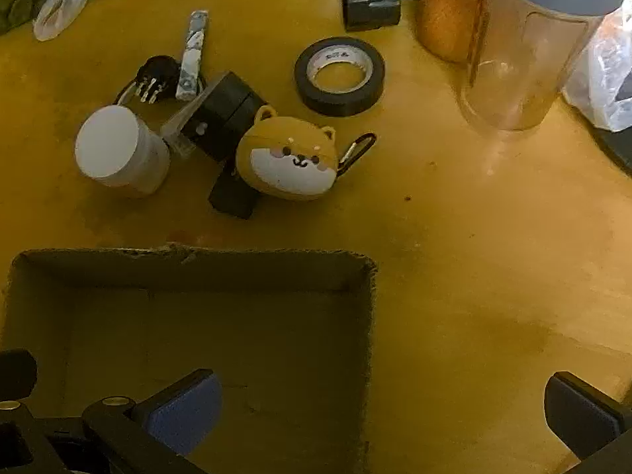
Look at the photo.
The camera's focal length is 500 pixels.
If the robot picked up the white-lidded jar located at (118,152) and carried it over to the black tape roll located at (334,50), would it move up or down in the image?
Up.
Relative to the black tape roll, tell me if the white-lidded jar is right or left in the image.
Left.
With the gripper camera view in mind, would the black tape roll be narrower than 11 centimetres? (yes/no)
Yes.
